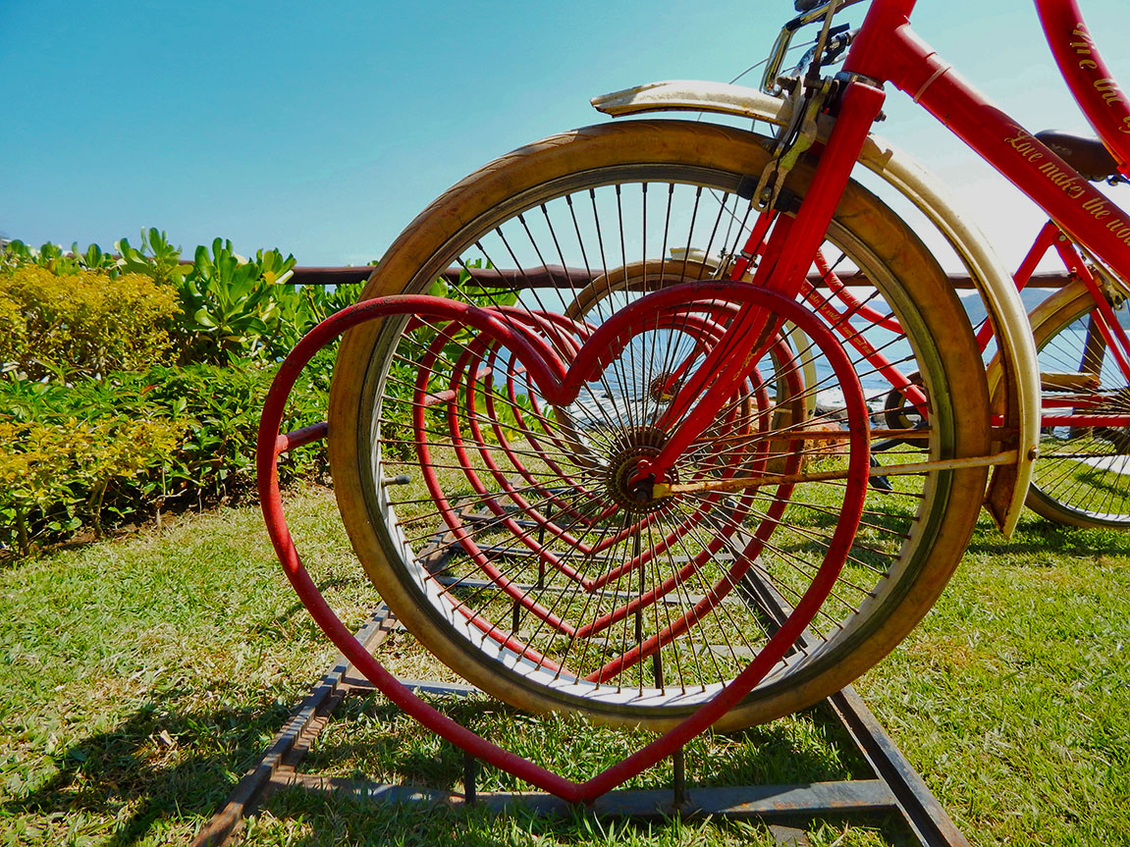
- Depth estimate for the white bicycle fender at pixel <944, 219>, please.
- About 67.5 centimeters.
- I want to know how far the bicycle tire at pixel <700, 171> is from the camera.
- About 69.4 centimeters.
- Need depth of the wheel hub at pixel <629, 467> from the camera.
- About 76.5 centimeters.
- Find the real distance, not the image one, between the white bicycle fender at pixel <944, 219> and the bicycle tire at pixel <700, 171>.
- About 22.9 centimeters.
- Tell me how far into the scene pixel <382, 533> sits, measured from the camera.
- About 74.6 centimeters.
- The wheel hub at pixel <629, 467> to pixel <838, 204>, how far?
- About 32.5 centimeters.
- What is the true 3D distance from pixel <382, 533> to pixel <482, 195>?
- About 34.8 centimeters.
- Camera distance of pixel <838, 204>?
- About 68.7 centimeters.
